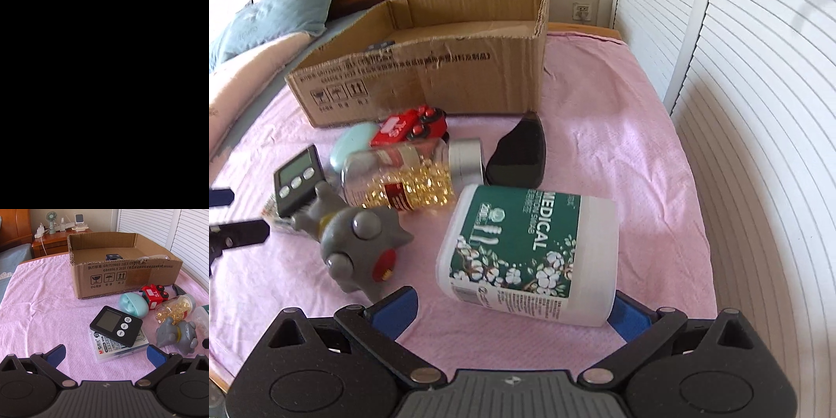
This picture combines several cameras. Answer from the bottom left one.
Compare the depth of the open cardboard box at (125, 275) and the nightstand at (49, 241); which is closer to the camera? The open cardboard box is closer to the camera.
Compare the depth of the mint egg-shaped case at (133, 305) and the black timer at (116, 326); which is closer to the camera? The black timer is closer to the camera.
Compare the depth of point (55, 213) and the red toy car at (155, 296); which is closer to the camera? The red toy car at (155, 296) is closer to the camera.
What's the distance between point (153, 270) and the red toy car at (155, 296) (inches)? About 2.4 in apart.
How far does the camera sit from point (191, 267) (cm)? 49.4 cm or so.
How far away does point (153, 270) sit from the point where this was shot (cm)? Roughly 24.0 cm.
